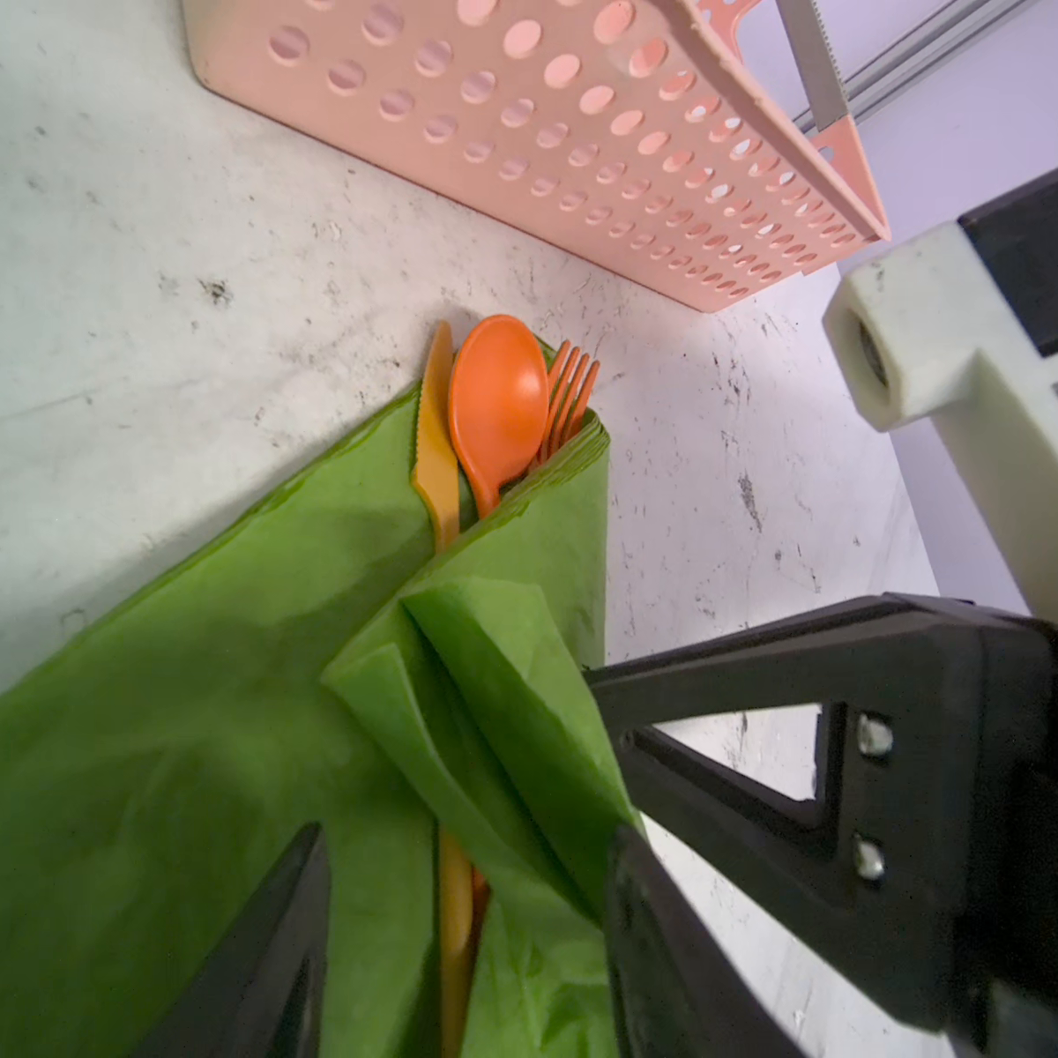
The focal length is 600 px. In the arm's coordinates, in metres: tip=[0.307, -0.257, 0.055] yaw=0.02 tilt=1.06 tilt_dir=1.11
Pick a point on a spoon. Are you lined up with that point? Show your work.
Spoon: pixel (497, 402)
Where the gripper would land if lowered vertically: (360, 855)
Offset right in the image ≈ 0.027 m
Offset up in the image ≈ 0.104 m
Image right, in the arm's axes = (cos(yaw), sin(yaw)) = (cos(0.02), sin(0.02)) = (1.000, 0.020)
Image up, in the arm's axes = (-sin(yaw), cos(yaw)) = (-0.020, 1.000)
Move = offset right · image right + offset up · image up = 0.027 · (1.000, 0.020) + 0.104 · (-0.020, 1.000) = (0.025, 0.105) m
Target = tip + move = (0.307, -0.257) + (0.025, 0.105) = (0.332, -0.152) m
Distance to move = √(0.025² + 0.105²) = 0.108 m
Lined up (within 0.02 m)? 0.108 ≥ 0.02, so no
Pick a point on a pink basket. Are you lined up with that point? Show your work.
Pink basket: pixel (559, 119)
Where the gripper would land if lowered vertically: (360, 855)
Offset right in the image ≈ 0.021 m
Offset up in the image ≈ 0.172 m
Image right, in the arm's axes = (cos(yaw), sin(yaw)) = (cos(0.02), sin(0.02)) = (1.000, 0.020)
Image up, in the arm's axes = (-sin(yaw), cos(yaw)) = (-0.020, 1.000)
Move = offset right · image right + offset up · image up = 0.021 · (1.000, 0.020) + 0.172 · (-0.020, 1.000) = (0.018, 0.172) m
Target = tip + move = (0.307, -0.257) + (0.018, 0.172) = (0.325, -0.085) m
Distance to move = √(0.018² + 0.172²) = 0.173 m
Lined up (within 0.02 m)? 0.173 ≥ 0.02, so no
